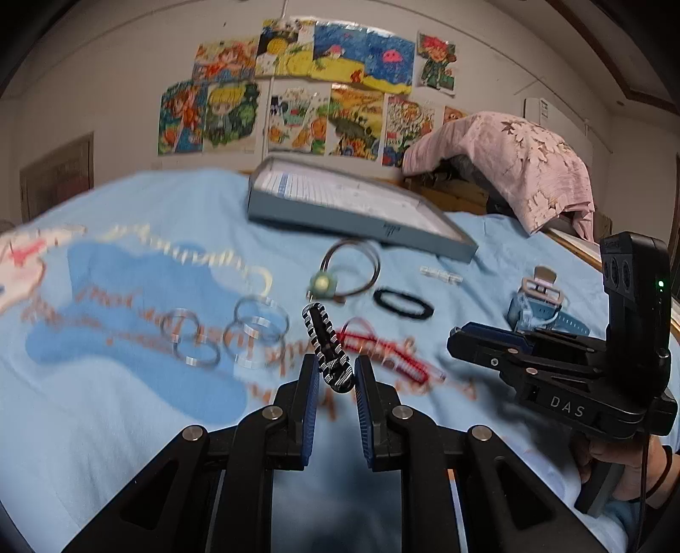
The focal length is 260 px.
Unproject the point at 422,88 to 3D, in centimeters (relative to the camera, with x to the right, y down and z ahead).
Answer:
(42.8, -103.5, 94.6)

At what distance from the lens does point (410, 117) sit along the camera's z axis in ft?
3.369

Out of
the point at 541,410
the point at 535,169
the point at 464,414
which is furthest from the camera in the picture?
the point at 535,169

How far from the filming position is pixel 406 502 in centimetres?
4.6

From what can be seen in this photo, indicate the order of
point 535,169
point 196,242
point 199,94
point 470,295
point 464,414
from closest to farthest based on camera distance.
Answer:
point 464,414
point 196,242
point 470,295
point 535,169
point 199,94

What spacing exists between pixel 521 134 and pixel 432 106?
0.732m

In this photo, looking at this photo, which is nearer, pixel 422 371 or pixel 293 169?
pixel 422 371

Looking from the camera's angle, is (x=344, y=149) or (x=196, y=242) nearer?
(x=196, y=242)

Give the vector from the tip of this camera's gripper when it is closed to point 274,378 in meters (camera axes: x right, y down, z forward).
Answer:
(-0.035, 0.012, 0.013)

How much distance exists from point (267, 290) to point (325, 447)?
150 mm

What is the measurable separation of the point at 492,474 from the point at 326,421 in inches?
3.39

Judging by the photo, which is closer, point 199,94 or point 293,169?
point 293,169

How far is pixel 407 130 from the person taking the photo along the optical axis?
3.484 feet

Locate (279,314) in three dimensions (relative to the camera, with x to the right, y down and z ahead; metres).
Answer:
(-0.045, 0.014, 0.203)

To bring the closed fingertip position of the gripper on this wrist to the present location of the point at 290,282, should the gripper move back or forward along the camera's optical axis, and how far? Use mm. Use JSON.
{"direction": "forward", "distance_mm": 109}

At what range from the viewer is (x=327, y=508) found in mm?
78

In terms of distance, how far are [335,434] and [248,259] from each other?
0.622 feet

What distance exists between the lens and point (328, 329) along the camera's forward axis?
13.7 centimetres

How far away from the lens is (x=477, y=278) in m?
0.328

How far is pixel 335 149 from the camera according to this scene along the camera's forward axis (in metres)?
1.071

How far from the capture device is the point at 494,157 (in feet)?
1.794

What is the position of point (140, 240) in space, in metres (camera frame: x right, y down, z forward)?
(-0.181, -0.052, 0.188)

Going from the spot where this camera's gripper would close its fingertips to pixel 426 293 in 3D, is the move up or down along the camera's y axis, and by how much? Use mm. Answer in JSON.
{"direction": "up", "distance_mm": 38}

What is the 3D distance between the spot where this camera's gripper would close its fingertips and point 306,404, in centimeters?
4.8

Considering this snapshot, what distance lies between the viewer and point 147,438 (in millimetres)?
75

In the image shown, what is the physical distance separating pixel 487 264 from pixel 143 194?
1.678 feet

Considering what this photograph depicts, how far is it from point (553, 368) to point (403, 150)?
4.201ft
